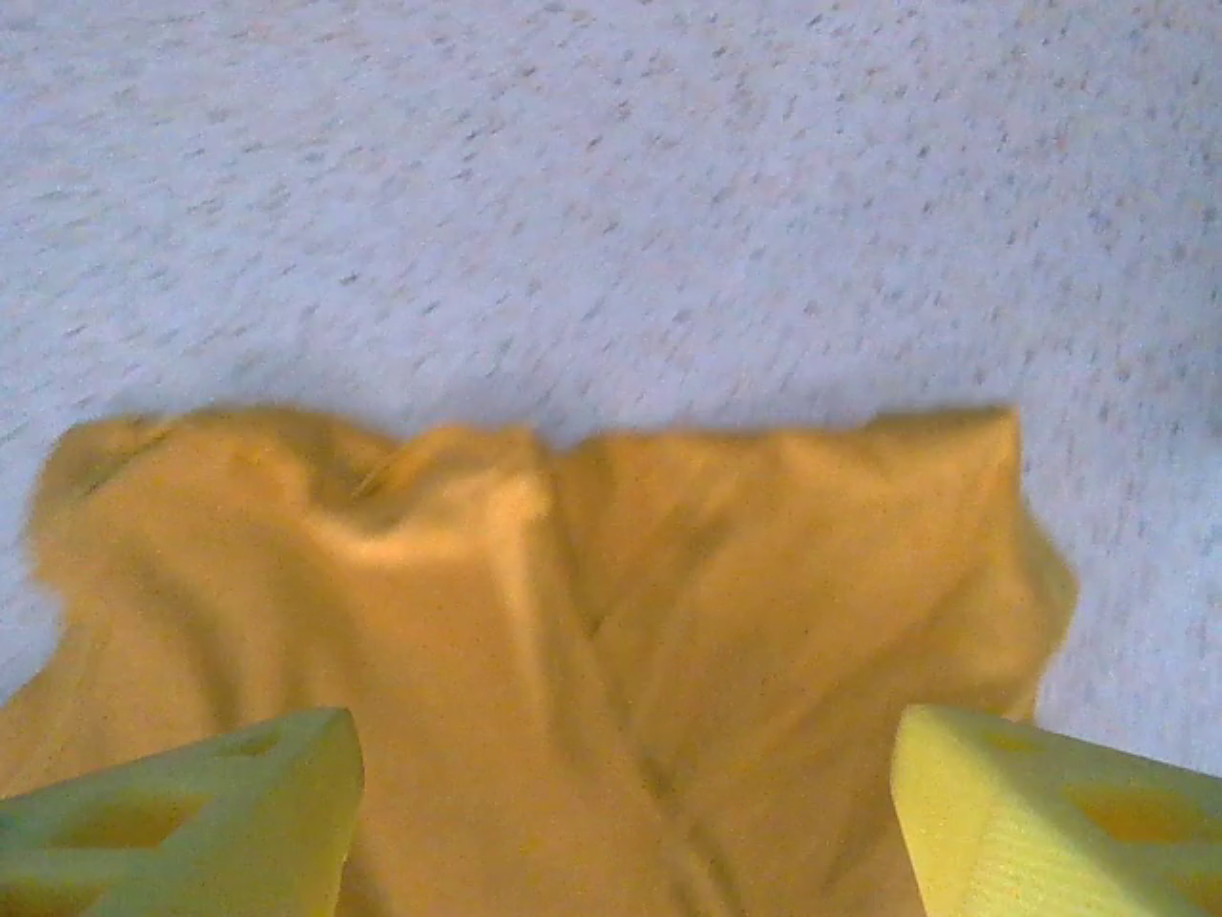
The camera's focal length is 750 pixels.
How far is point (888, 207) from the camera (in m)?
0.230
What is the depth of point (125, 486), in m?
0.213
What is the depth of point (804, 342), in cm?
22.8
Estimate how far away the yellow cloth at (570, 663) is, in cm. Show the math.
True span ≈ 29.7 cm
Opposite edges: (52, 662), (1043, 664)
Span in the image = √((1043 - 52)² + (664 - 662)²) = 991 px
Depth = focal length × true span / span in the image = 750 × 29.7 / 991 = 22.5 cm
